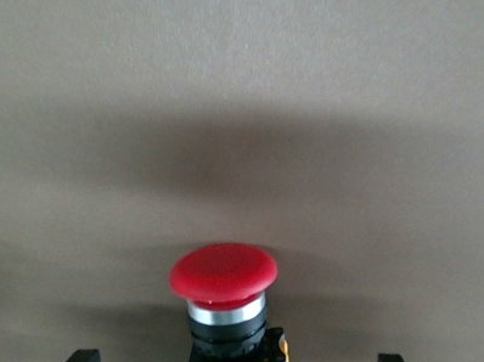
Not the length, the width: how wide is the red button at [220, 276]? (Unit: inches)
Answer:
1.5 inches
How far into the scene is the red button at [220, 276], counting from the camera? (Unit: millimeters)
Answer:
165 millimeters
